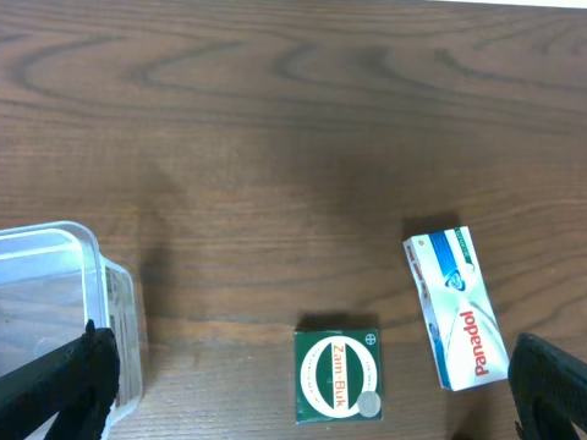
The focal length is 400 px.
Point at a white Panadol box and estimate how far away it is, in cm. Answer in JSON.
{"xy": [456, 309], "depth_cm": 30.2}
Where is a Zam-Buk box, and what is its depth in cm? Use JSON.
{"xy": [339, 375], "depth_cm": 28.6}
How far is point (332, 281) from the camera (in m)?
0.331
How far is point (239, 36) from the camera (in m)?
0.387
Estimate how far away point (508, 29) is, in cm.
42.1
